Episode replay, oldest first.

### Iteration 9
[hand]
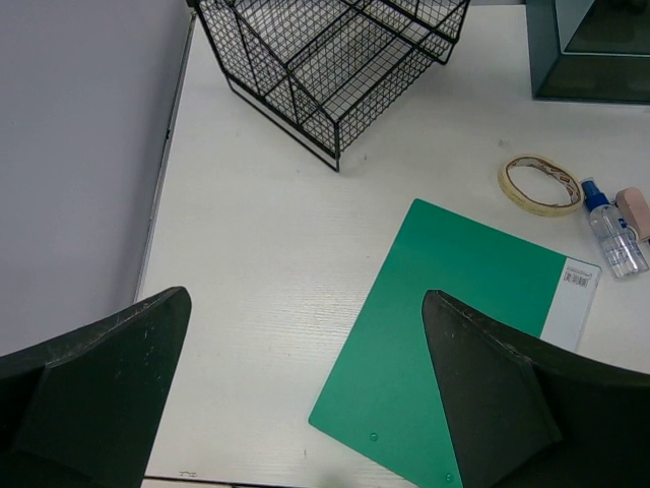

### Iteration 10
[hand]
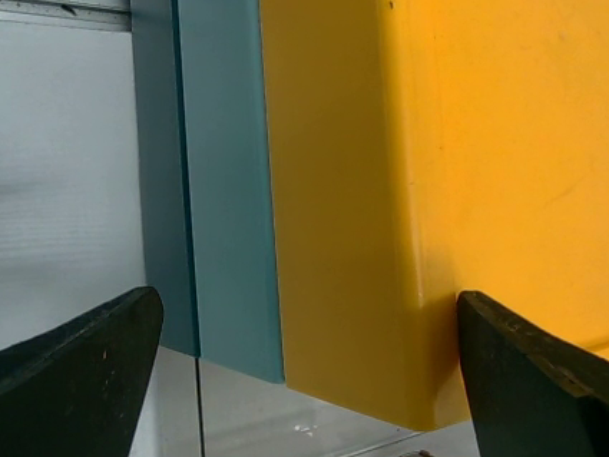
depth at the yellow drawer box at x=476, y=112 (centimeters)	16.6
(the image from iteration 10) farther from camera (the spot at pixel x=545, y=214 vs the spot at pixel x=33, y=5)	spot at pixel x=33, y=5
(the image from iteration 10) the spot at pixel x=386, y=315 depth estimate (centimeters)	15.6
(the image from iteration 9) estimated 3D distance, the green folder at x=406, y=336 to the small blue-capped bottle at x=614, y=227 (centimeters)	28.1
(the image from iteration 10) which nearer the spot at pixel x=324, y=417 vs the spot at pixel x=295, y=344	spot at pixel x=295, y=344
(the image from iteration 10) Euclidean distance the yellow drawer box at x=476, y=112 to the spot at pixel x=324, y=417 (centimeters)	28.6
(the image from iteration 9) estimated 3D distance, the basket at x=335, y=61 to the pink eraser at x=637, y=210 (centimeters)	45.3
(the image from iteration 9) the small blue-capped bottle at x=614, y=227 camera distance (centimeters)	46.9
